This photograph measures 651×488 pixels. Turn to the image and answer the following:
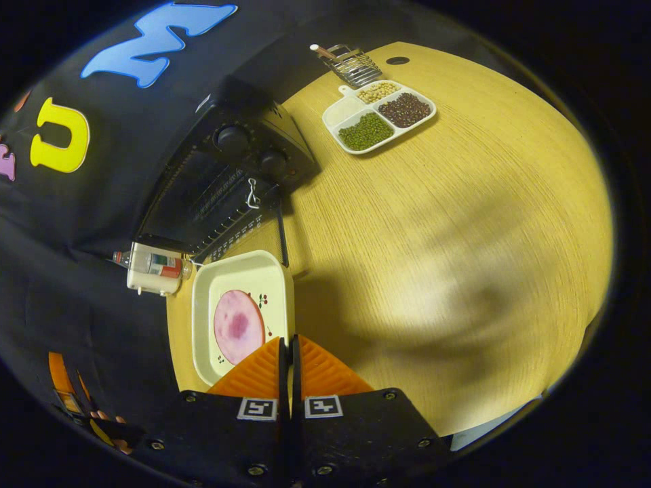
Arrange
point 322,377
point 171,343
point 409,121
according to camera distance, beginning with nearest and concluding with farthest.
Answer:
point 322,377 < point 409,121 < point 171,343

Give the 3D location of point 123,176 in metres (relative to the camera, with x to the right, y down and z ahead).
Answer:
(-0.655, -0.270, 0.453)

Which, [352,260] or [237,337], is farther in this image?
[352,260]

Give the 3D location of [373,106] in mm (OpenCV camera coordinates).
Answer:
(81, -224, 253)

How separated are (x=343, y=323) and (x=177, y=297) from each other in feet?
1.770

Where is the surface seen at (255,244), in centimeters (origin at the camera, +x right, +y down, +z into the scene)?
(-10.6, 0.0, 31.9)

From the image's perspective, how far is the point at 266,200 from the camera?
290 mm

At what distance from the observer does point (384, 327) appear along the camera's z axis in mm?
198

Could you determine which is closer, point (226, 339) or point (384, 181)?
point (226, 339)

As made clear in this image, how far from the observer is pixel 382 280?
0.217 m

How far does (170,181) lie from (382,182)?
10.56 inches

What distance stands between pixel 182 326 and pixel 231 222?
0.396 meters

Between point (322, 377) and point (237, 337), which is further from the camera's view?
point (237, 337)

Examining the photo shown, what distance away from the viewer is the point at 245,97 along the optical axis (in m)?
0.218

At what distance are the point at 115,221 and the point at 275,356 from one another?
0.910 meters

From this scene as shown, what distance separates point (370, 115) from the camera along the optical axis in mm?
254

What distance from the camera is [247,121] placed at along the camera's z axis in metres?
0.191

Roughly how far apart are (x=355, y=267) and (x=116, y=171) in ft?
2.590

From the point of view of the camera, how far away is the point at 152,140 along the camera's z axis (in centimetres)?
43.4

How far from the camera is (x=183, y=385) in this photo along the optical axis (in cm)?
40.1

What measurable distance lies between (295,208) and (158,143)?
1.840 ft

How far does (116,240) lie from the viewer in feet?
1.985

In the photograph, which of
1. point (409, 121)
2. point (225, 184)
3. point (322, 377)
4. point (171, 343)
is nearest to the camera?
point (322, 377)
